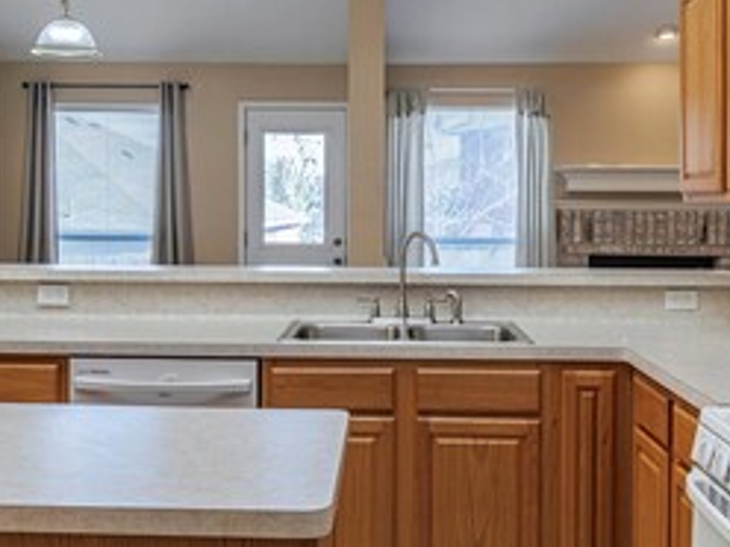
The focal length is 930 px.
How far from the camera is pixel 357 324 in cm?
329

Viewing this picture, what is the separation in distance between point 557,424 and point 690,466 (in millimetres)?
587

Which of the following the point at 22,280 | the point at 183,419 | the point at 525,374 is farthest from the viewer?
the point at 22,280

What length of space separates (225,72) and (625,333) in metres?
5.18

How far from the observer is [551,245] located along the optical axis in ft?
25.5

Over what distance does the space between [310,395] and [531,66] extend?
5.53 meters

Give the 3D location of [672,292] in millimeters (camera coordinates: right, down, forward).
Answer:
(1050, 55, 3366)

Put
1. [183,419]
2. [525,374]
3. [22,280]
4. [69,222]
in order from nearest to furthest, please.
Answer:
[183,419] → [525,374] → [22,280] → [69,222]

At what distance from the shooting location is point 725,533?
6.06 ft

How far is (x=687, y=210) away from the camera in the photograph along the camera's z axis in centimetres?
746

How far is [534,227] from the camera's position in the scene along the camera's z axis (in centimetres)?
779

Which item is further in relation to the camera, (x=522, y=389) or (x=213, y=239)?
(x=213, y=239)

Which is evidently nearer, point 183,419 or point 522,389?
point 183,419

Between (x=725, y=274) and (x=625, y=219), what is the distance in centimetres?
421

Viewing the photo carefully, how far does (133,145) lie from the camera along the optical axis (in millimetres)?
7587

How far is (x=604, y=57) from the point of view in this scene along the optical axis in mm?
7662

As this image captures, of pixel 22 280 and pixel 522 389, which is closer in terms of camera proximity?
pixel 522 389

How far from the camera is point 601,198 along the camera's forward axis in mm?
7641

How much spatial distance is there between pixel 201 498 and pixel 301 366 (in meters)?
1.67

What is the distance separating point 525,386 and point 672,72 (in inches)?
222

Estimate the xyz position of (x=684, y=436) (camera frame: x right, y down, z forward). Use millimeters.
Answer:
(759, 387, 2373)

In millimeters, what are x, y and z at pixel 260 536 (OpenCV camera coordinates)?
(-132, 319, 1152)

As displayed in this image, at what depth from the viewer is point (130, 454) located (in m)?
1.37
